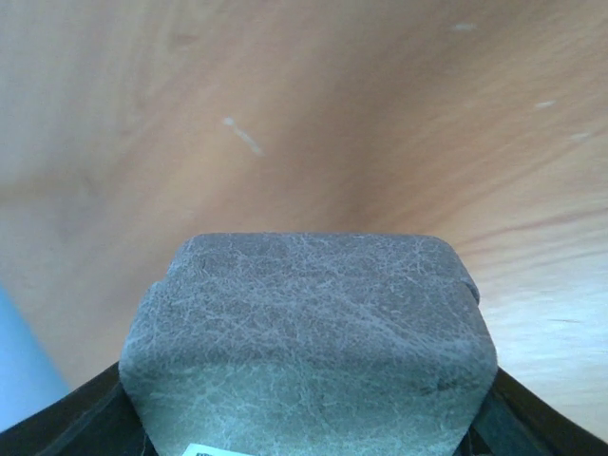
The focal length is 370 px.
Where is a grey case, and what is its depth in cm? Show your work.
Pixel: (275, 344)
Opposite edges: (125, 344), (492, 344)
Span in pixels = 492 - 125 = 367 px
Actual span ≈ 6.2 cm
Distance = focal length × actual span / span in pixels = 370 × 6.2 / 367 = 6.3 cm
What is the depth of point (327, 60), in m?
0.19
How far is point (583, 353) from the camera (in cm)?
17.5
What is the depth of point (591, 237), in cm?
15.7
